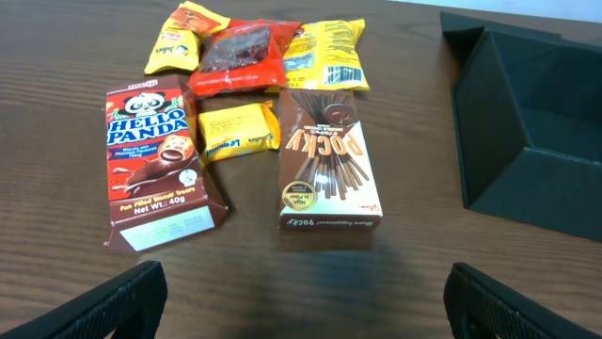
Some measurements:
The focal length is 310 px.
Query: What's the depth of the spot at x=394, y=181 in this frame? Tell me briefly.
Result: Relative to the camera, the spot at x=394, y=181 sits at a depth of 27.7 centimeters.
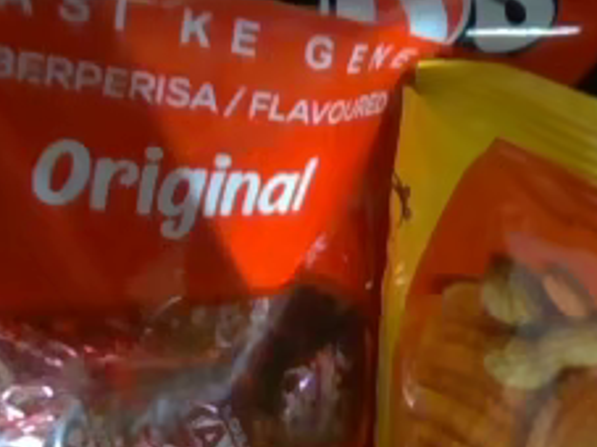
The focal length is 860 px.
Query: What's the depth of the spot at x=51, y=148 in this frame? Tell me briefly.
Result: Relative to the camera, the spot at x=51, y=148 sits at a depth of 8.6 centimeters.
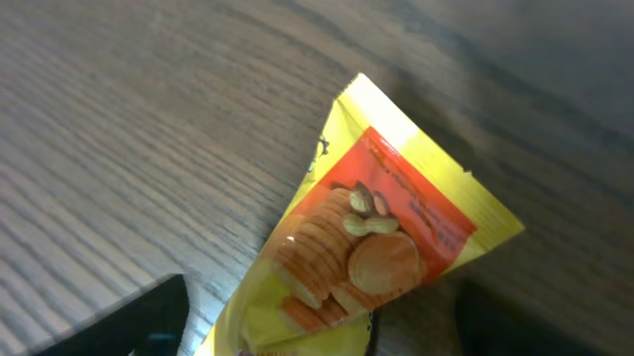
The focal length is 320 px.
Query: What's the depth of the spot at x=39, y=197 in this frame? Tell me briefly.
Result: Relative to the camera, the spot at x=39, y=197 sits at a depth of 14.9 centimeters.
